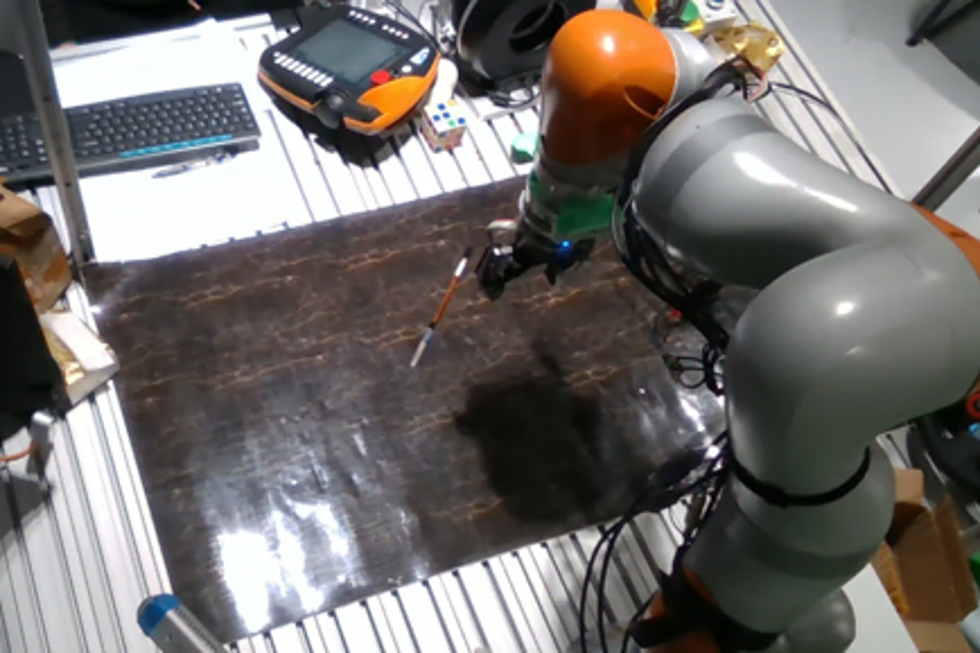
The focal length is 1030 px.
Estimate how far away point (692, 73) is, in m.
1.002
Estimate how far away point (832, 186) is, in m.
0.809
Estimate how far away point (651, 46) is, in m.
0.964
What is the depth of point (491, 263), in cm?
124.6
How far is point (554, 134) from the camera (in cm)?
103.9
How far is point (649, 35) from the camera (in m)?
0.973
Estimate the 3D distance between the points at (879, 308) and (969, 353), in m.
0.074
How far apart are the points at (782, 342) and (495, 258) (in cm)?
55.0
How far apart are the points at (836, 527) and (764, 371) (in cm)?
17.8
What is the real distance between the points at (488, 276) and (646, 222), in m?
0.370
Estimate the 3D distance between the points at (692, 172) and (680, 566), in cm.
36.2
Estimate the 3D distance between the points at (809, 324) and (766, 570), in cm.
26.2
